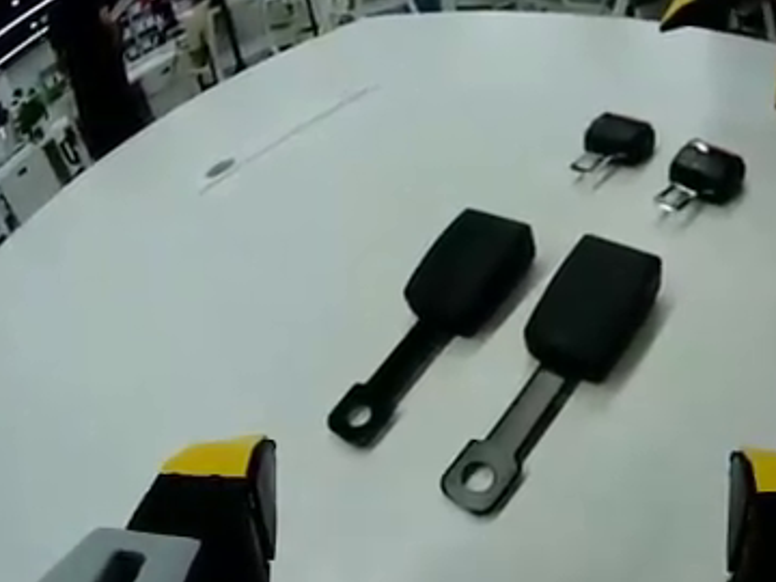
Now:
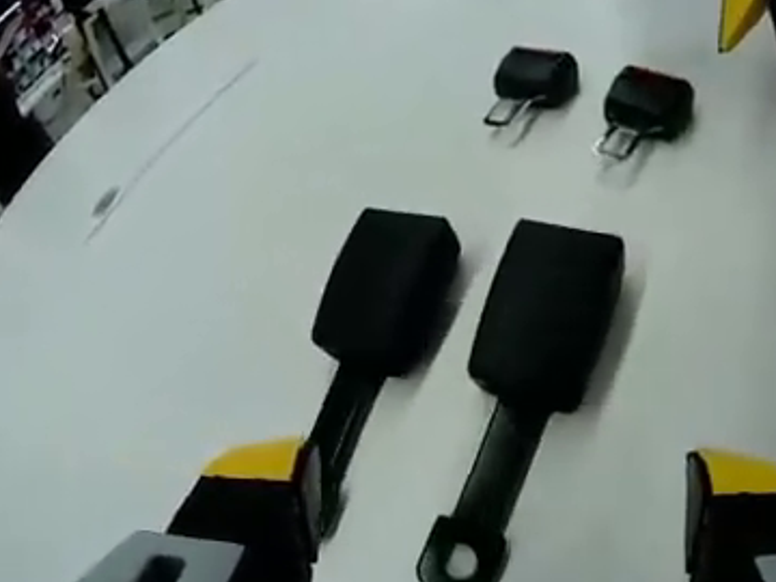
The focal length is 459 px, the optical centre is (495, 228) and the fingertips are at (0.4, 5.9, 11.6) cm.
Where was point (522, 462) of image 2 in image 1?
[549, 413]
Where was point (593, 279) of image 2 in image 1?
[634, 285]
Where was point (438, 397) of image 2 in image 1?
[493, 357]
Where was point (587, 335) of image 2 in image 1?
[621, 319]
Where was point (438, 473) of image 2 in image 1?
[479, 410]
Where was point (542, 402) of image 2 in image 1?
[576, 371]
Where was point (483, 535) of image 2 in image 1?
[504, 462]
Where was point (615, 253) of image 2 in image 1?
[654, 268]
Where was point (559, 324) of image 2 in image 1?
[602, 307]
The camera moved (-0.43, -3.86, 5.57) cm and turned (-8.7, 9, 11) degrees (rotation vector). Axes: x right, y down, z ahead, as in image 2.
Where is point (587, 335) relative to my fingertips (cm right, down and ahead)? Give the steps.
Same point in image 1: (621, 319)
Lens distortion: small
With the camera's turn undone = (621, 319) rotated by (8.7, -9, -11) degrees = (553, 229)
Disparity in y = 229 - 335 = -106 px
Pixels from centre = 229 - 228 = 1 px
Depth = (focal length · move down - pixels from centre · move ahead) / disparity = (459 · (-3.86) - 1 · 5.57) / (-106) = (-1771.74 - 5.57) / (-106) = -1777.31 / (-106) = 16.8 cm
Right of the camera ≈ 3.5 cm
Down from the camera ≈ 4.0 cm
From the fingertips = (right, down, depth) - fingertips = (3.5, 4.0, 16.8) - (0.4, 5.9, 11.6) = (3.1, -1.9, 5.2) cm
Is that point where the fingertips would close? no
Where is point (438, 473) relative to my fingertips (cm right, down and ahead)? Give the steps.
Same point in image 1: (479, 410)
Lens distortion: too large to triangulate
Depth by eye ≈ 16.6 cm
Right of the camera ≈ -2.3 cm
Down from the camera ≈ 9.9 cm
From the fingertips = (right, down, depth) - fingertips = (-2.3, 9.9, 16.6) - (0.4, 5.9, 11.6) = (-2.7, 4.0, 5.0) cm
Is that point where the fingertips would close? no
